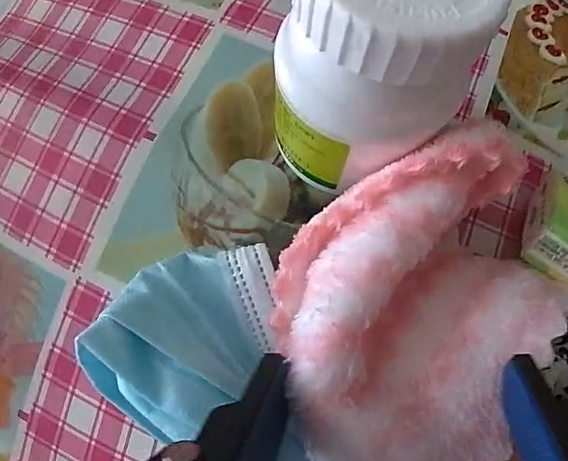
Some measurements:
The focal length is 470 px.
- In terms of distance to the camera, which is greater: the spot at 60,170 or the spot at 463,77?
- the spot at 60,170
- In terms of distance to the camera, which is greater: the white screw-cap plastic bottle near 381,29 or the fluffy pink-and-white cloth near 396,332?
- the fluffy pink-and-white cloth
- In terms of distance to the camera, which is greater: the light blue pleated face mask near 177,332 or the spot at 50,290?
- the spot at 50,290
- In terms of distance to the camera, which is greater: the spot at 350,29 or the spot at 408,158?
- the spot at 408,158
- In terms of distance to the camera, which is greater: the spot at 445,143 or the spot at 178,128?
- the spot at 178,128
